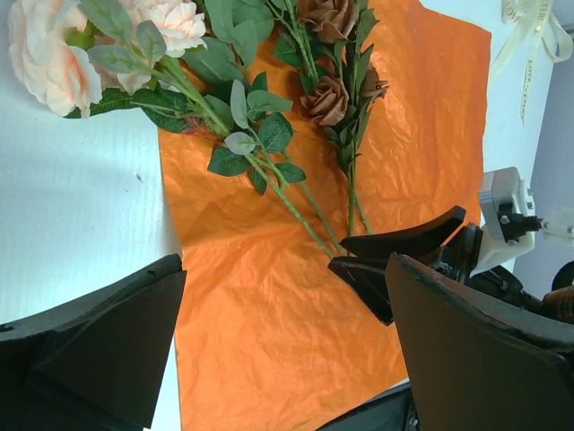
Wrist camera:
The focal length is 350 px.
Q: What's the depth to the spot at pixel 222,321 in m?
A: It's roughly 0.333 metres from the lens.
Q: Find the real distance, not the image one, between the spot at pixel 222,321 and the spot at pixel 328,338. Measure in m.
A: Just about 0.160 metres.
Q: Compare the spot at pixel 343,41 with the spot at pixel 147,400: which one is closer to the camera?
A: The spot at pixel 147,400 is nearer.
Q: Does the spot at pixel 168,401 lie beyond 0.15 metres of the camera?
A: yes
